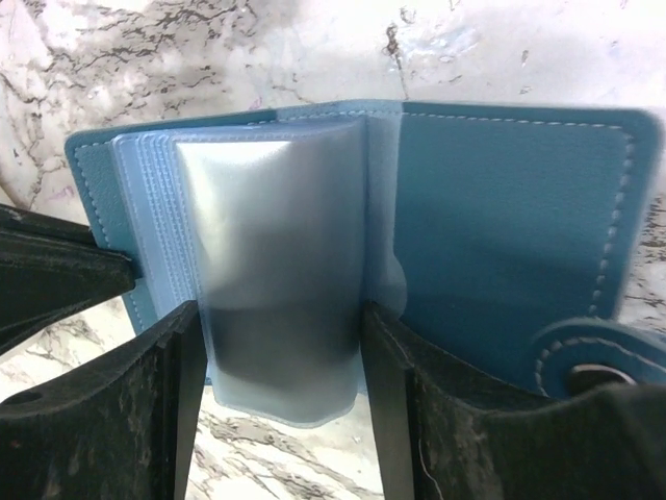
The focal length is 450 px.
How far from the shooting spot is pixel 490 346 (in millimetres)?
128

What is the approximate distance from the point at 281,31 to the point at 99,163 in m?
0.065

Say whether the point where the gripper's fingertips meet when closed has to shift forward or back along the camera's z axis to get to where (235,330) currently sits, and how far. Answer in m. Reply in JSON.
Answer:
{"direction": "back", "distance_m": 0.018}

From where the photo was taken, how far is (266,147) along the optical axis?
0.106 meters

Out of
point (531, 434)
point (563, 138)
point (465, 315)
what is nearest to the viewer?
point (531, 434)

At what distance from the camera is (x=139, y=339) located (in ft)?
0.345

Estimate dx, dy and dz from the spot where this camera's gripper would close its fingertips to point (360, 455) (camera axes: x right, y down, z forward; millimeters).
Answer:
(28, 64, 35)

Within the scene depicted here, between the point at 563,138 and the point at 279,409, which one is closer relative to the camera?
the point at 563,138

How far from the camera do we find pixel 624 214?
103mm

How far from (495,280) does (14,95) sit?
0.216 meters

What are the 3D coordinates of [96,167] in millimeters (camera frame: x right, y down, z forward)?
(-65, -23, 119)

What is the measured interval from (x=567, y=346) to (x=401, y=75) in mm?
81

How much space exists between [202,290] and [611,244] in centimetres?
10.5

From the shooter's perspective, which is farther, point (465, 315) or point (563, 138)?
point (465, 315)

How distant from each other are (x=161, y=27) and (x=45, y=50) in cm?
6.6

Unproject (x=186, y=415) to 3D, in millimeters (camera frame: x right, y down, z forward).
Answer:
(-39, 43, 116)

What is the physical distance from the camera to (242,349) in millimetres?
132

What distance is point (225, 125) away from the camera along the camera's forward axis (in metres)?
0.125

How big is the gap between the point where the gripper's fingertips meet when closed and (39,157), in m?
0.149

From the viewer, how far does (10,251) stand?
0.369ft

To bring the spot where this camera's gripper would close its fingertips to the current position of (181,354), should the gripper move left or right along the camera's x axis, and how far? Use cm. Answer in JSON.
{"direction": "left", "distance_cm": 2.2}

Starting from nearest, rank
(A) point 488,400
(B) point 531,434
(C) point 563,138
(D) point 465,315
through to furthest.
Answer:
(B) point 531,434 < (A) point 488,400 < (C) point 563,138 < (D) point 465,315

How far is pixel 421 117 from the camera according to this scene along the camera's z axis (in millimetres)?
114

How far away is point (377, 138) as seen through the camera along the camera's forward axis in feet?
0.399

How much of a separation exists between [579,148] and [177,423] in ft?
0.366

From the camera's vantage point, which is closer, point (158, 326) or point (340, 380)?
point (158, 326)

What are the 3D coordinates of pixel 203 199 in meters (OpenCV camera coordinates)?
(-0.033, -0.013, 0.114)
